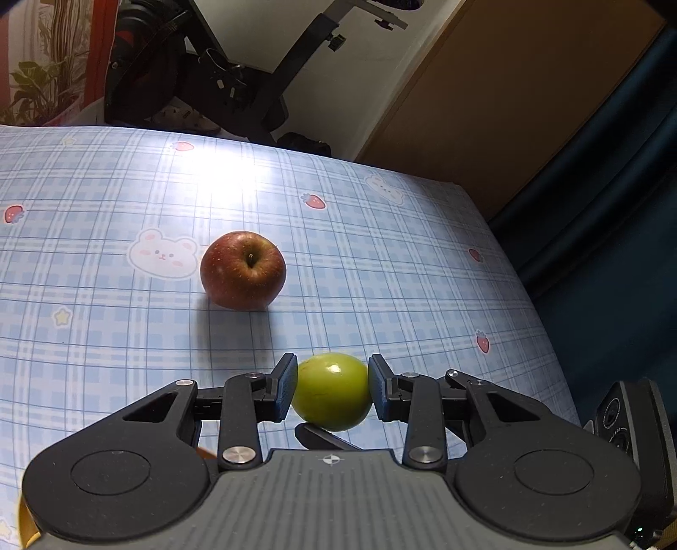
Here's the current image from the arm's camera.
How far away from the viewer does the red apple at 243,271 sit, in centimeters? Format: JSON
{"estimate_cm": 21.5}
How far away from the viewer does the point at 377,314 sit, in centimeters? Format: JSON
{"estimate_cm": 31.8}
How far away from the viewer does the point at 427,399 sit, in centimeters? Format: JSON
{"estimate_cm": 8.5}
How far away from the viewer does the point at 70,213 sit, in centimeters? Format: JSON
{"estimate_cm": 22.2}
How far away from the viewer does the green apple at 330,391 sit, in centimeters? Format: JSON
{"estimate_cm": 14.6}
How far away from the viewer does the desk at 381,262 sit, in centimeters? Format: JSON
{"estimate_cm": 36.0}
